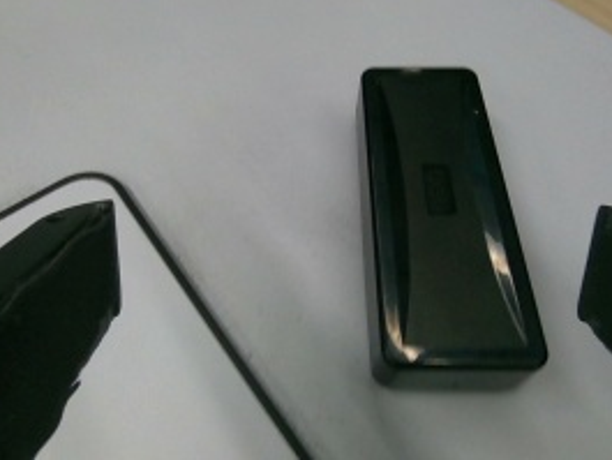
the black board eraser at pixel (456, 329) grasp width: 4.9cm
